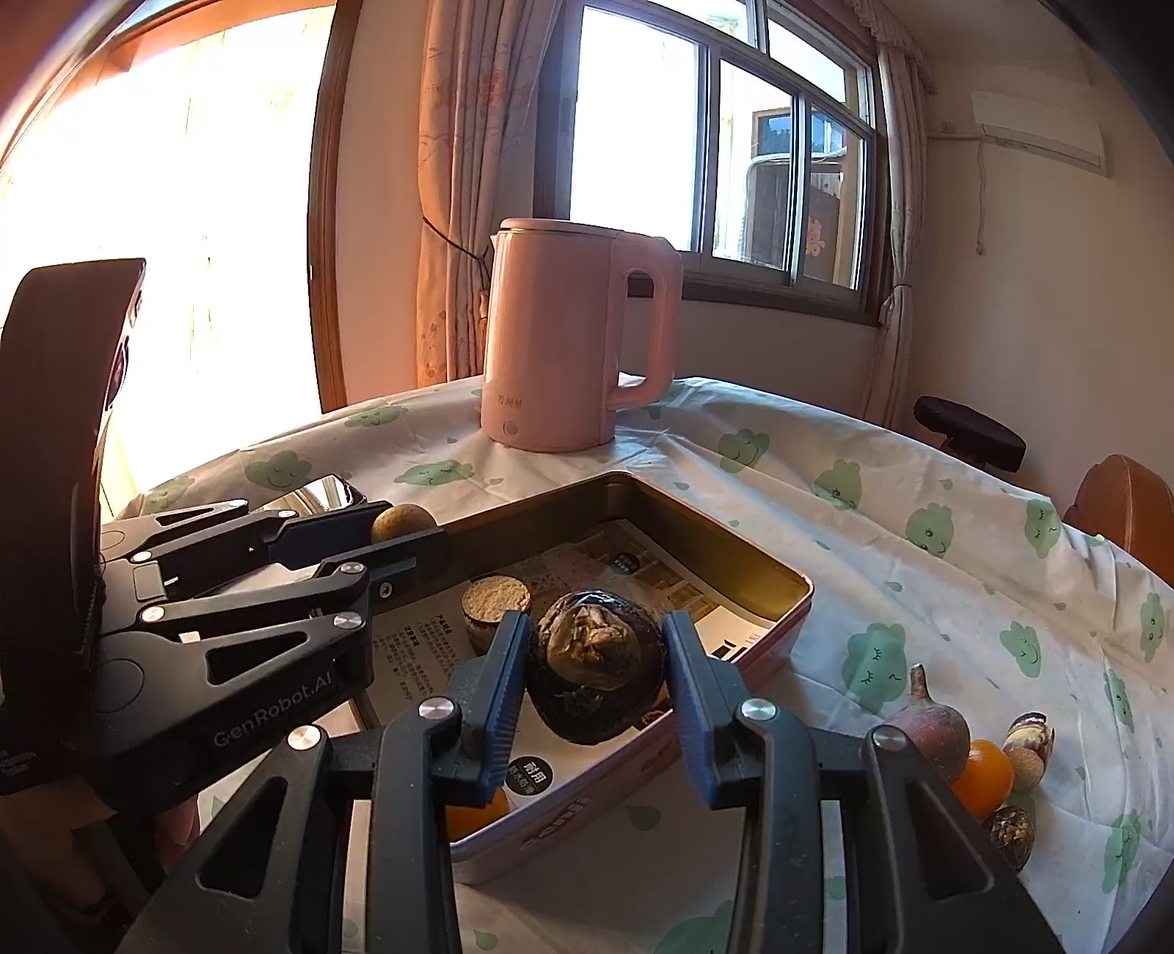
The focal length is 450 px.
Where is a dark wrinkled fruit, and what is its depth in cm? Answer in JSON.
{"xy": [596, 650], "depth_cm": 10.1}
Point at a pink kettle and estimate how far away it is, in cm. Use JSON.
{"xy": [552, 395], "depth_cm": 40.0}
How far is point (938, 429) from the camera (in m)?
1.498
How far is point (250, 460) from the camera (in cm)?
32.2
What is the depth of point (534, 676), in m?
0.106
